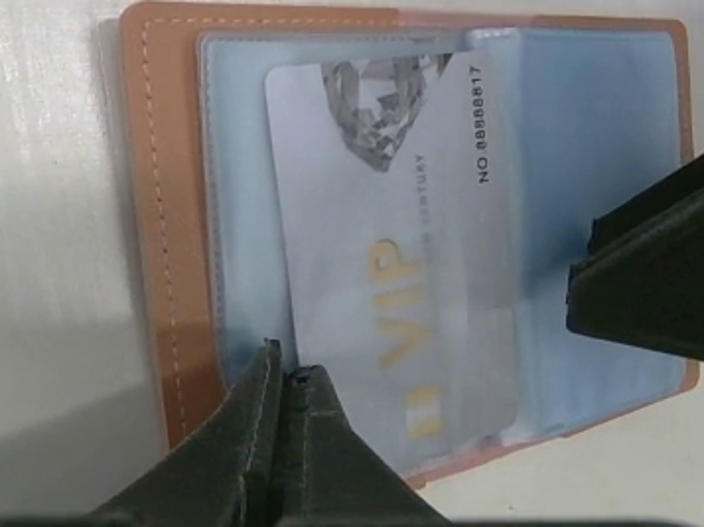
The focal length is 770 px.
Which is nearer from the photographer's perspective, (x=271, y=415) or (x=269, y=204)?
(x=271, y=415)

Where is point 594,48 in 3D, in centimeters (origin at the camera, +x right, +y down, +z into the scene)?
(5.9, -5.2, 18.9)

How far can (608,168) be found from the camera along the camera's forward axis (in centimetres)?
19.3

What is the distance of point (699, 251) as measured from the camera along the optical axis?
0.478ft

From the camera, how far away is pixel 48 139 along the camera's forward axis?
0.129 metres

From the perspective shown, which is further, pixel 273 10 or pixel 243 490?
pixel 273 10

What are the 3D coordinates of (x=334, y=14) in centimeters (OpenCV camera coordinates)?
(-0.4, -4.9, 15.5)

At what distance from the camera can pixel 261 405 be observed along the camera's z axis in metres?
0.115

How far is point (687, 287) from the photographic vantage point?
0.488ft

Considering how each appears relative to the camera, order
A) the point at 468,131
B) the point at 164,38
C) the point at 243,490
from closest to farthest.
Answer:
the point at 243,490 → the point at 164,38 → the point at 468,131

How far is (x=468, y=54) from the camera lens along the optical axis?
0.168 metres

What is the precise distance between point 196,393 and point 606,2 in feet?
0.474

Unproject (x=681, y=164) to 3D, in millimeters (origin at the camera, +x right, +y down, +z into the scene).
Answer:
(88, -26, 210)

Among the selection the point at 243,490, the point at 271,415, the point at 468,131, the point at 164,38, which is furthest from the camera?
the point at 468,131

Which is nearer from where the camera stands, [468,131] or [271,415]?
[271,415]

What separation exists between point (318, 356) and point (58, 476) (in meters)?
0.053

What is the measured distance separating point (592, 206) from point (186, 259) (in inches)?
4.09

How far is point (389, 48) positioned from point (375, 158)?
2.3 centimetres

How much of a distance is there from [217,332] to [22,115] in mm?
50

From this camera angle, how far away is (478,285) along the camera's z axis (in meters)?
0.174

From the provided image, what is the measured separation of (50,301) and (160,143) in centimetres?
3.3

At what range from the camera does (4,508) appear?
128 millimetres

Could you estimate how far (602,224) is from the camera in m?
0.182
